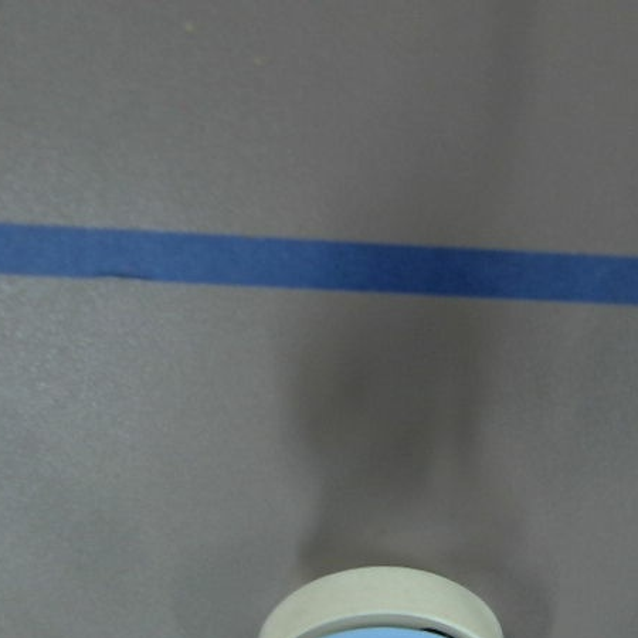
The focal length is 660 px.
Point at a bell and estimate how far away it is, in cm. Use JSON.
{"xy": [380, 635], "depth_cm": 15.1}
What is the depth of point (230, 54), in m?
0.12
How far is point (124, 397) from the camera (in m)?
0.15
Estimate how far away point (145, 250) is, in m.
0.13
